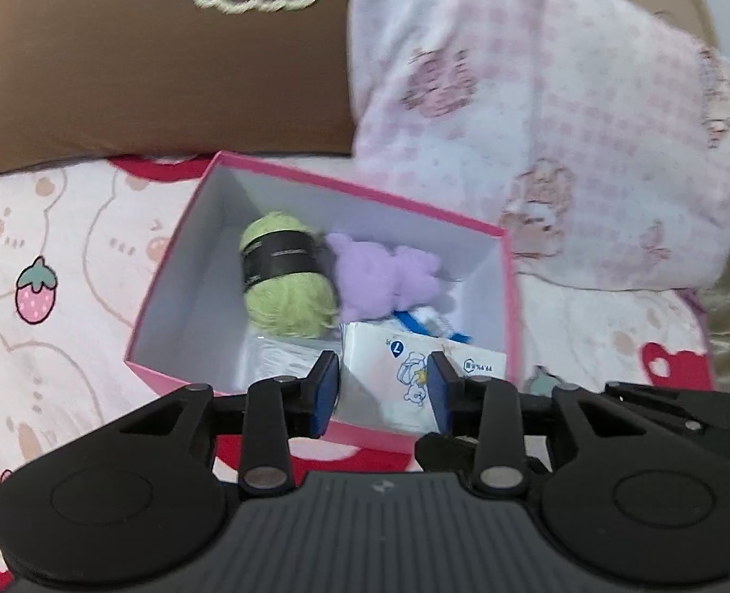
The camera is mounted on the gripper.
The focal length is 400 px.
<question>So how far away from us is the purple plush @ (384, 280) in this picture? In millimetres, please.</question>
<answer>Along the camera's viewing axis, the purple plush @ (384, 280) is 372 mm out.</answer>
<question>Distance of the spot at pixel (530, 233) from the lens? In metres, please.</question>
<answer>The range from the camera to the spot at pixel (530, 233) is 0.428 m.</answer>
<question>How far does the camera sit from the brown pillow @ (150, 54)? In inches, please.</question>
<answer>Along the camera's viewing axis, the brown pillow @ (150, 54) is 13.1 in out.</answer>
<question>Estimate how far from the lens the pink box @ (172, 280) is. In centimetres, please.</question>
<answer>The camera sees the pink box @ (172, 280) at a depth of 29.7 cm.</answer>
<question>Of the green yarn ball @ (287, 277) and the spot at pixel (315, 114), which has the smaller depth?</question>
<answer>Between the green yarn ball @ (287, 277) and the spot at pixel (315, 114), the one closer to the camera is the green yarn ball @ (287, 277).</answer>
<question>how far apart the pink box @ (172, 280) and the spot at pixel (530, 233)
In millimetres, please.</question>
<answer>The estimated distance from the spot at pixel (530, 233) to the pink box @ (172, 280) is 373 mm.</answer>
